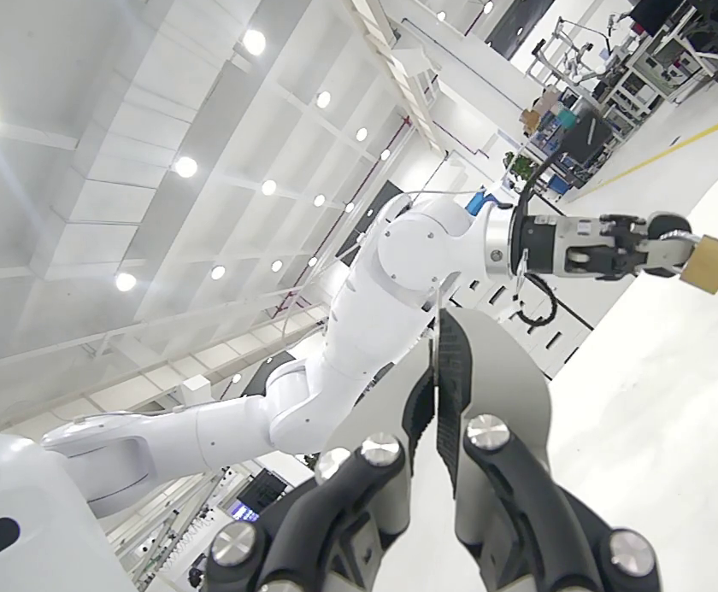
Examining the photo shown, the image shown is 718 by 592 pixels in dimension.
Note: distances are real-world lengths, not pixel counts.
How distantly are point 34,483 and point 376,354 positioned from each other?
351mm

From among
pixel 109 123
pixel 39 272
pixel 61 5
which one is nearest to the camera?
pixel 61 5

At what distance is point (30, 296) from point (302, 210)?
3.333m

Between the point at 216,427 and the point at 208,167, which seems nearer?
the point at 216,427

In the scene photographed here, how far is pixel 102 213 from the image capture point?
11.349ft

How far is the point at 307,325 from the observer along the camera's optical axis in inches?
270.28

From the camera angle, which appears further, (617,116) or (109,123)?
(617,116)

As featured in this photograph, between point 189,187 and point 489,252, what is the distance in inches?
165.03

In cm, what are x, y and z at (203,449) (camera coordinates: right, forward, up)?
(-20.1, 54.8, -20.4)

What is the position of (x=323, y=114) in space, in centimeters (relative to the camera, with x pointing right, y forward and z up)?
(-35.9, 514.2, 214.2)

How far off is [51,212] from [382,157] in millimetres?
4369

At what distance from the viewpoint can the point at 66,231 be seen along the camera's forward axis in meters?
3.292

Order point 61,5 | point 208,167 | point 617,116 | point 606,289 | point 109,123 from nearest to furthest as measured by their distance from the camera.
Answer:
point 606,289, point 61,5, point 109,123, point 208,167, point 617,116

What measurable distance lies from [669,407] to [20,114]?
3550 millimetres

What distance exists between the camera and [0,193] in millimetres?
2935

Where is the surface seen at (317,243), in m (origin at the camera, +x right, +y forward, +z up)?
(-0.566, 6.769, 0.832)

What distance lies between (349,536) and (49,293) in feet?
14.498

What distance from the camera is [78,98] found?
115.87 inches

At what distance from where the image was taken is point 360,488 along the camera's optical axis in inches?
3.03

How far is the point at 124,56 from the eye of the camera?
2924 mm

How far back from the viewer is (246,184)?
471.7 cm

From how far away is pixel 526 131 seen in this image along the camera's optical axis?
4.701 metres

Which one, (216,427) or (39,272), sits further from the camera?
(39,272)
